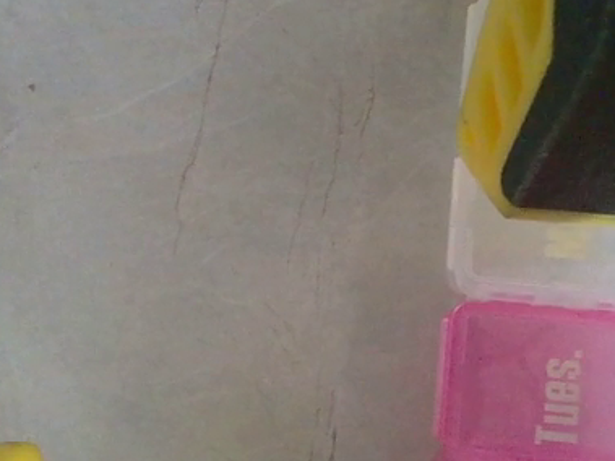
The camera sees the point at (72, 322) at a depth of 14.1cm.
Relative to the camera, the point at (73, 200) is deeper than the point at (526, 10) by 8.3cm.
Along the camera's viewing axis, the point at (323, 414) is 13.3cm out.
